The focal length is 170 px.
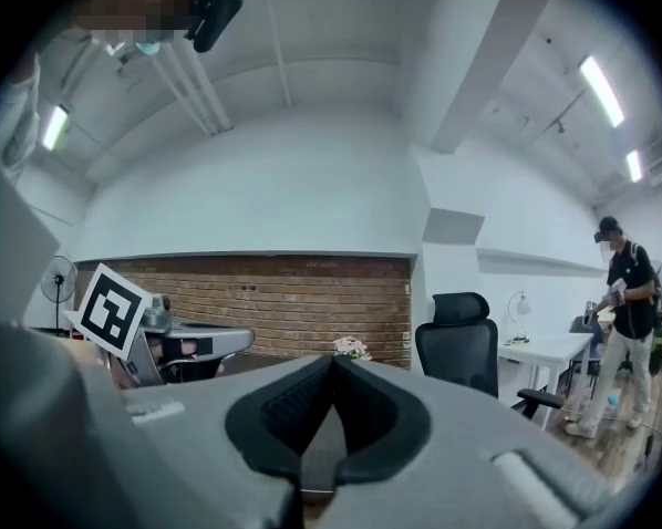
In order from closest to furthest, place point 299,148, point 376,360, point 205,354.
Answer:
point 205,354
point 376,360
point 299,148

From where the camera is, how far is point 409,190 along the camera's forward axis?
1061mm

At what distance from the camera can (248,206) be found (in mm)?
1077

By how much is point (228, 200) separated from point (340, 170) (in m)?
0.852

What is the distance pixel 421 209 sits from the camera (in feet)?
2.992

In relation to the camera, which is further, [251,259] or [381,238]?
[251,259]

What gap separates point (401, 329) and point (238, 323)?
43.10 inches

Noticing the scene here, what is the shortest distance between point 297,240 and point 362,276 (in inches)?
18.83

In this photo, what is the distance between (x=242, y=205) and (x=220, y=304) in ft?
2.387

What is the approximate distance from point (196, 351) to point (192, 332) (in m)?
0.020

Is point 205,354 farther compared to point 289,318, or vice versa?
point 289,318

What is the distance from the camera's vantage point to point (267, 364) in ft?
2.684

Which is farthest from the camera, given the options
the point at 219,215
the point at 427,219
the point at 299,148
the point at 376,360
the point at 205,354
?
the point at 299,148

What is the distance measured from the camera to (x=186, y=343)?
5.02 inches

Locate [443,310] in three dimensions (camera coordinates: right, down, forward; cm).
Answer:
(53.9, 21.7, 69.1)

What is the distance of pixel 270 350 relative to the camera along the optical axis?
0.978 m

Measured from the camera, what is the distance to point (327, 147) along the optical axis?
3.909 ft

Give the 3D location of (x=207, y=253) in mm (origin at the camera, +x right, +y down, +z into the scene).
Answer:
(-888, -82, 1050)

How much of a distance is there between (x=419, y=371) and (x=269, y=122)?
7.802ft

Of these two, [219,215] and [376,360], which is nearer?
[376,360]

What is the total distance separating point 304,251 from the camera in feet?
3.301

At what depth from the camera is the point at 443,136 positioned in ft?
2.683

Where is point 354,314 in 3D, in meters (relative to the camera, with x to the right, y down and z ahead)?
(0.152, 0.322, 1.028)
